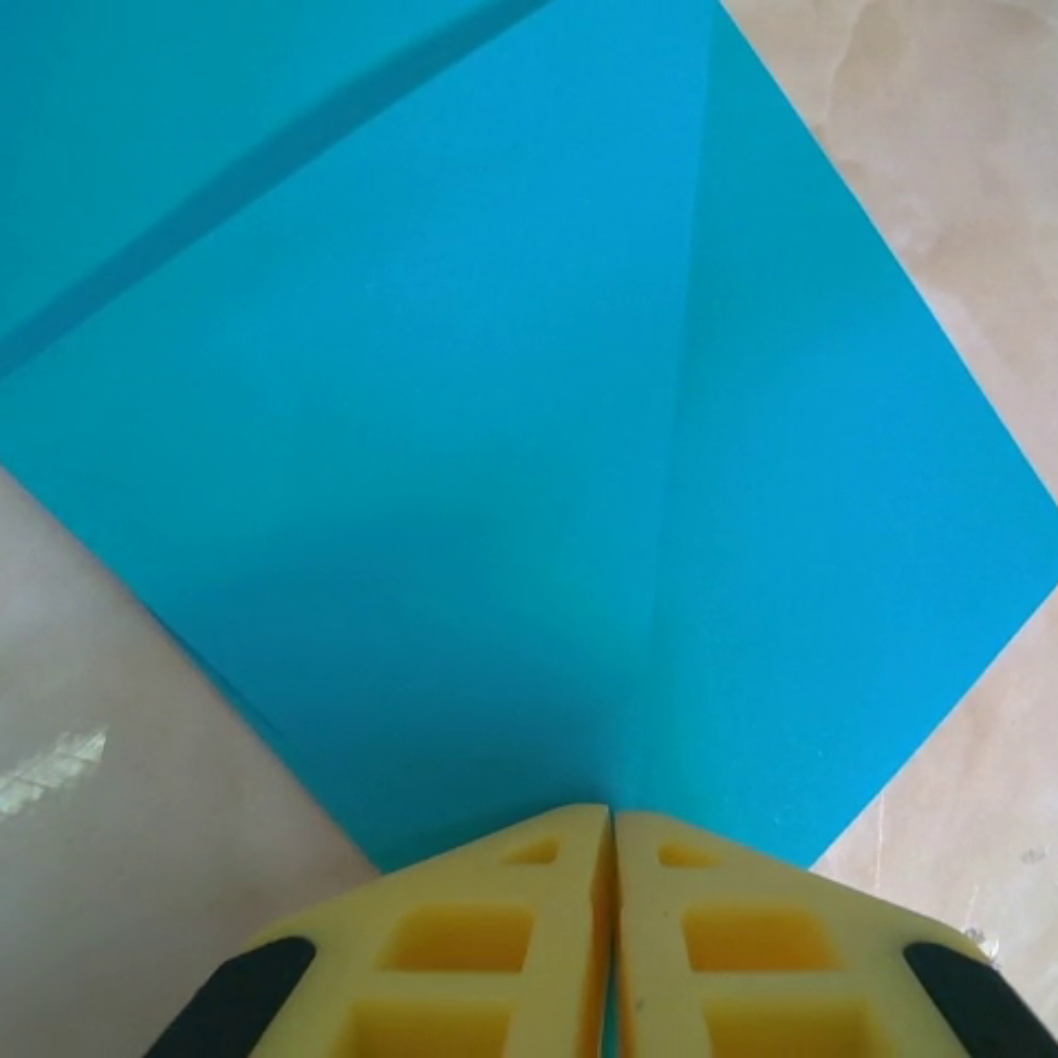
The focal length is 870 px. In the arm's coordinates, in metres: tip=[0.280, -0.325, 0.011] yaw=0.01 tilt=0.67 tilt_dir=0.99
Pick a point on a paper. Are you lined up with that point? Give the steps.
Paper: at (527, 444)
Where the gripper would land if lowered vertically: (605, 851)
Error right in the image ≈ -0.010 m
Error up in the image ≈ 0.044 m
Image right, in the arm's axes = (cos(yaw), sin(yaw)) = (cos(0.01), sin(0.01)) = (1.000, 0.010)
Image up, in the arm's axes = (-sin(yaw), cos(yaw)) = (-0.010, 1.000)
Move = error right · image right + error up · image up = -0.010 · (1.000, 0.010) + 0.044 · (-0.010, 1.000) = (-0.010, 0.044) m
Goal = tip + move = (0.280, -0.325) + (-0.010, 0.044) = (0.270, -0.281) m
Length of the move = √((-0.010)² + 0.044²) = 0.045 m
Lined up (within 0.02 m)? 0.045 ≥ 0.02, so no
